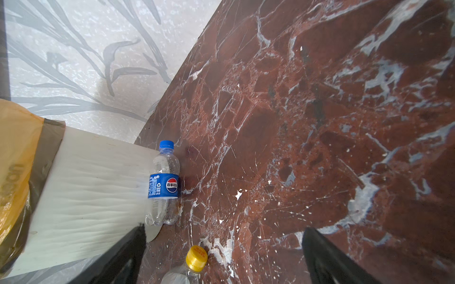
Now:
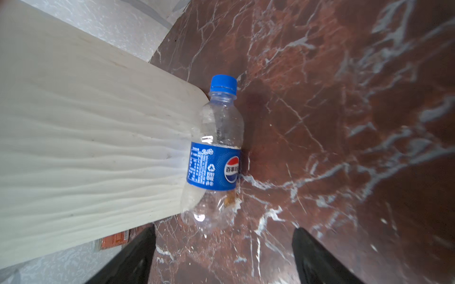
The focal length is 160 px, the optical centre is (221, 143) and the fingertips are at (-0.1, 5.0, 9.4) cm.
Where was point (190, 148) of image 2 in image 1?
[150, 182]
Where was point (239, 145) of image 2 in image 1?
[176, 173]
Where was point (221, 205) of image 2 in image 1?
[167, 207]
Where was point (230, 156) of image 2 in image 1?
[169, 177]
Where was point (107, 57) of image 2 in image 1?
[107, 141]
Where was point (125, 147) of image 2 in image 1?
[113, 181]
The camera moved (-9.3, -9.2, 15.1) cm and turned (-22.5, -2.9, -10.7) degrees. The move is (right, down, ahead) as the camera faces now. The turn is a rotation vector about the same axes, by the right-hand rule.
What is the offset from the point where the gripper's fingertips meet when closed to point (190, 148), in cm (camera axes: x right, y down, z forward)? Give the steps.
Same point in image 1: (150, 182)
Lens distortion: small, but non-square pixels can throw off triangulation
Estimated depth ≈ 19.6 cm
Right of the camera = (x - centre x) × depth / focal length = (190 - 221) × 19.6 / 160 = -3.8 cm
Down from the camera = (y - centre y) × depth / focal length = (148 - 143) × 19.6 / 160 = 0.6 cm
From the fingertips = (right, down, depth) - fingertips = (-3.8, 0.6, 19.6) - (-0.1, 5.0, 9.4) = (-3.7, -4.4, 10.2) cm
Between the fingers? no
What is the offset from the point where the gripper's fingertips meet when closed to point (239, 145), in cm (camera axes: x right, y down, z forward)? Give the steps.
Same point in image 1: (176, 173)
Lens distortion: small
With the camera's turn undone = (176, 173) rotated by (22.5, 2.9, 10.7) degrees = (185, 101)
Parallax in x = 185 - 239 = -54 px
Pixels from centre = 185 - 221 = -36 px
Depth = (focal length × move right - pixels from centre × move ahead) / parallax = (160 × (-9.3) - (-36) × 15.1) / (-54) = (-1488 - (-543.6)) / (-54) = -944.4 / (-54) = 17.5 cm
Right of the camera = (x - centre x) × depth / focal length = (239 - 221) × 17.5 / 160 = 2.0 cm
Down from the camera = (y - centre y) × depth / focal length = (145 - 143) × 17.5 / 160 = 0.2 cm
From the fingertips = (right, down, depth) - fingertips = (2.0, 0.2, 17.5) - (-0.1, 5.0, 9.4) = (2.1, -4.8, 8.1) cm
Between the fingers? no
